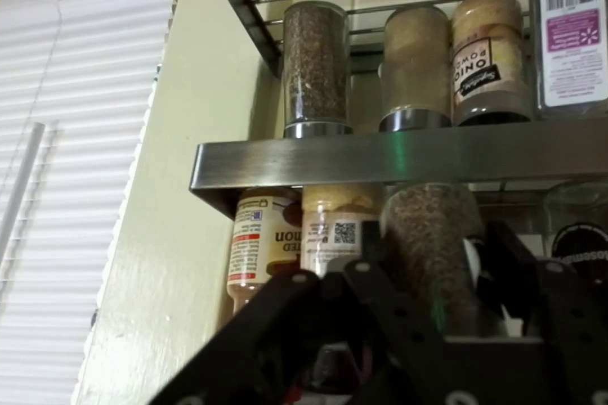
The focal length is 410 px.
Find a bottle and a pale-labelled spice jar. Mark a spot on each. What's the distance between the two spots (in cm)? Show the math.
Bottle: at (574, 24), depth ≈ 21.7 cm
Pale-labelled spice jar: at (416, 62), depth ≈ 24.8 cm
Gap in the image plane ≈ 7.9 cm
Depth gap = 24.8 - 21.7 = 3.1 cm
Total distance = sqrt(gap in the image plane^2 + depth gap^2) = sqrt(7.9^2 + 3.1^2) = 8.5 cm
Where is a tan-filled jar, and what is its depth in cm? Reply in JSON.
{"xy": [269, 215], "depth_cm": 22.0}
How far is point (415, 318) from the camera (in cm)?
9.4
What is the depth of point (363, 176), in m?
0.182
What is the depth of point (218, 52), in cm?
31.7
